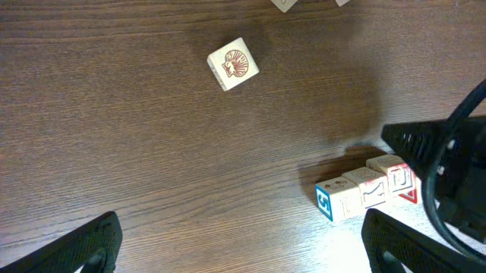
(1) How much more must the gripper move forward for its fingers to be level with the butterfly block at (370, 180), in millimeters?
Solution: 117
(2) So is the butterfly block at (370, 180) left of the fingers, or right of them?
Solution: right
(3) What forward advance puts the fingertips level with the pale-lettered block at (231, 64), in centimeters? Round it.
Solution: 13
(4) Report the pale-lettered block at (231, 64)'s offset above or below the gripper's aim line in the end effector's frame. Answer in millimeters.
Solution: up: 39
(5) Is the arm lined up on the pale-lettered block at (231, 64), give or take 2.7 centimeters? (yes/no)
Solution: No
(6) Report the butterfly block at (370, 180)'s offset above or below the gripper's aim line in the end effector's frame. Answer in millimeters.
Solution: down: 65
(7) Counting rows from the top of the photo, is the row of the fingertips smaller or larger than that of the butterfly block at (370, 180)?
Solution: Larger
